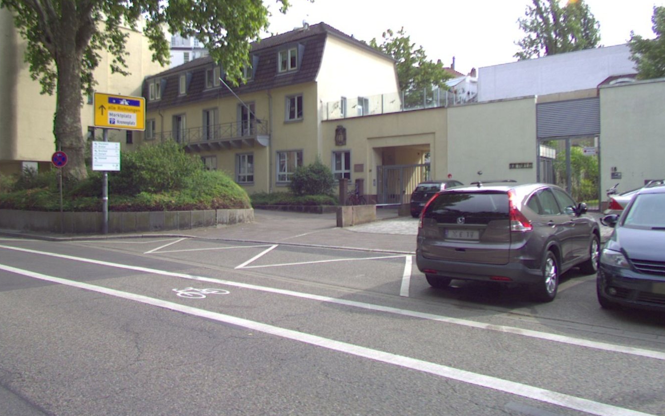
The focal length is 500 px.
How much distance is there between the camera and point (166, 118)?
36.7 m

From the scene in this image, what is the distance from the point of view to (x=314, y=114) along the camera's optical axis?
28619 millimetres

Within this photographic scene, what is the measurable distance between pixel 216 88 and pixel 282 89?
635cm

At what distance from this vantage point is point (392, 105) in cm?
3601

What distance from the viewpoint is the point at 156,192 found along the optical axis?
18910 millimetres

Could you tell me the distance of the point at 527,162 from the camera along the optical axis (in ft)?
73.8

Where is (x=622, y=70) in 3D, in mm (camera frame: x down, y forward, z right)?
(-12268, 48080, 26456)

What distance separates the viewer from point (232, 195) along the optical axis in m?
19.9

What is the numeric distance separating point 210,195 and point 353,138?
35.7 feet

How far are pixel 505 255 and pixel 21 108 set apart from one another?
34264 mm

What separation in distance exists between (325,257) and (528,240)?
20.0 feet

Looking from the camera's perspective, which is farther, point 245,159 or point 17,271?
point 245,159

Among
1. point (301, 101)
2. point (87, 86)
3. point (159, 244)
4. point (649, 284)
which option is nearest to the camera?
point (649, 284)

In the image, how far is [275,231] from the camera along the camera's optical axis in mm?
17904

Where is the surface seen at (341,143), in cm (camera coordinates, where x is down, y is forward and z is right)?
(-354, 2798, 45)

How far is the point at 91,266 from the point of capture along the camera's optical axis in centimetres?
1072

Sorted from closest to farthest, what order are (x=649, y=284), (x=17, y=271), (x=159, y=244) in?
1. (x=649, y=284)
2. (x=17, y=271)
3. (x=159, y=244)

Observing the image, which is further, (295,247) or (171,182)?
(171,182)

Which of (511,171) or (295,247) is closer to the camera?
(295,247)

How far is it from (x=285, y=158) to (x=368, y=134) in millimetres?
5745

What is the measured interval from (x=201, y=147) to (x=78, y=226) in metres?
16.1

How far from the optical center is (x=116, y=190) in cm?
1870

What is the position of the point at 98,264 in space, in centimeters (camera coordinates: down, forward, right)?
(128, 1105, -540)
